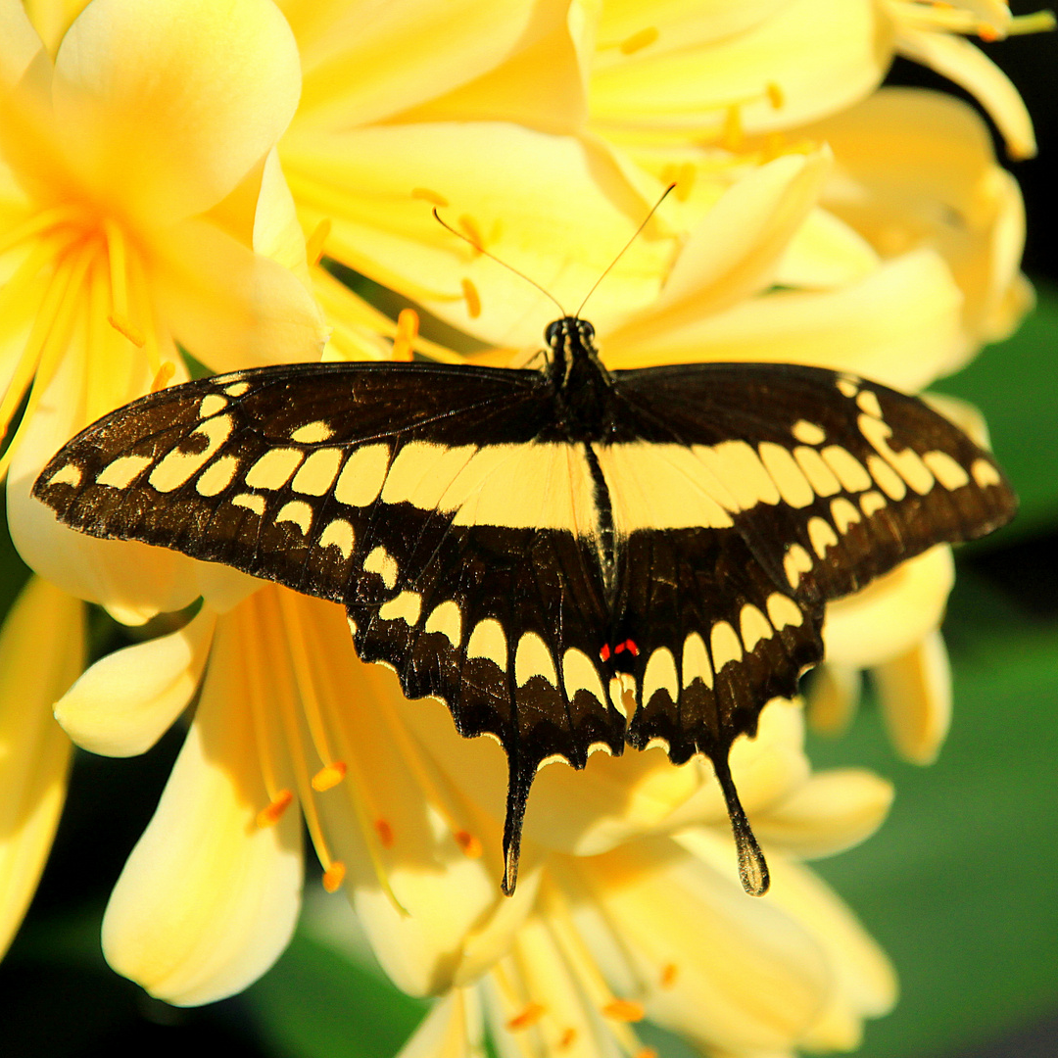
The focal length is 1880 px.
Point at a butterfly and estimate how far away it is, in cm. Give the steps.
Position in the image: (551, 531)
Edges: (34, 491), (1000, 524)
Span in the image = √((1000 − 34)² + (524 − 491)²) = 967 px
Real span ≈ 10.3 cm
Depth = focal length × real span ÷ span in the image = 1880 × 10.3 ÷ 967 = 20.0 cm
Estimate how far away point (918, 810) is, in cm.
29.1
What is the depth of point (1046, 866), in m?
0.289
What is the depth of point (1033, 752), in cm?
29.7
